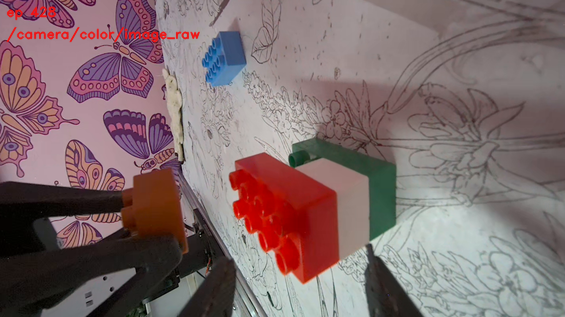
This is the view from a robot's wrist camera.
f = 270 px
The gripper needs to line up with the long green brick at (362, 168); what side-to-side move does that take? right 30 mm
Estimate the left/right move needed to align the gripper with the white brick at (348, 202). right 21 mm
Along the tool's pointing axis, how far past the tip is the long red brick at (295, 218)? about 13 mm
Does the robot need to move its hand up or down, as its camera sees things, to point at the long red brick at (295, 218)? up
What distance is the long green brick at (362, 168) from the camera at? about 130 mm
